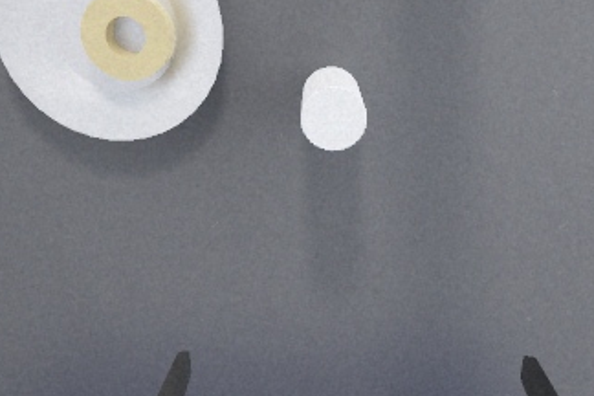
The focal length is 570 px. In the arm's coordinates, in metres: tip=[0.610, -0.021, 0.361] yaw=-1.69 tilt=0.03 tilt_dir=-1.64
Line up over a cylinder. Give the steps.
Cylinder: pixel (332, 109)
Spot straight below the gripper: (331, 118)
Offset right in the picture ≈ 0.001 m
Offset up in the picture ≈ 0.007 m
Picture right, in the arm's axes = (cos(yaw), sin(yaw)) = (cos(-1.69), sin(-1.69)) = (-0.119, -0.993)
Picture up, in the arm's axes = (-sin(yaw), cos(yaw)) = (0.993, -0.119)
Move = offset right * picture right + offset up * picture up = 0.001 * (-0.119, -0.993) + 0.007 * (0.993, -0.119) = (0.007, -0.002) m
Goal = tip + move = (0.610, -0.021) + (0.007, -0.002) = (0.617, -0.023) m
Length of the move = sqrt(0.007^2 + (-0.002)^2) = 0.007 m
Lined up to begin with (within 0.02 m)? 0.007 < 0.02, so yes
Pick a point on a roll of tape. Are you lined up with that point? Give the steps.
Roll of tape: pixel (105, 41)
Spot straight below the gripper: (331, 118)
Offset right in the picture ≈ -0.181 m
Offset up in the picture ≈ 0.047 m
Picture right, in the arm's axes = (cos(yaw), sin(yaw)) = (cos(-1.69), sin(-1.69)) = (-0.119, -0.993)
Picture up, in the arm's axes = (-sin(yaw), cos(yaw)) = (0.993, -0.119)
Move = offset right * picture right + offset up * picture up = -0.181 * (-0.119, -0.993) + 0.047 * (0.993, -0.119) = (0.068, 0.174) m
Goal = tip + move = (0.610, -0.021) + (0.068, 0.174) = (0.678, 0.153) m
Length of the move = sqrt(0.068^2 + 0.174^2) = 0.187 m
Lined up (within 0.02 m)? 0.187 >= 0.02, so no
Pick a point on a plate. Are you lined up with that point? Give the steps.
Plate: pixel (57, 2)
Spot straight below the gripper: (331, 118)
Offset right in the picture ≈ -0.223 m
Offset up in the picture ≈ 0.075 m
Picture right, in the arm's axes = (cos(yaw), sin(yaw)) = (cos(-1.69), sin(-1.69)) = (-0.119, -0.993)
Picture up, in the arm's axes = (-sin(yaw), cos(yaw)) = (0.993, -0.119)
Move = offset right * picture right + offset up * picture up = -0.223 * (-0.119, -0.993) + 0.075 * (0.993, -0.119) = (0.101, 0.213) m
Goal = tip + move = (0.610, -0.021) + (0.101, 0.213) = (0.711, 0.192) m
Length of the move = sqrt(0.101^2 + 0.213^2) = 0.236 m
Lined up (within 0.02 m)? 0.236 >= 0.02, so no
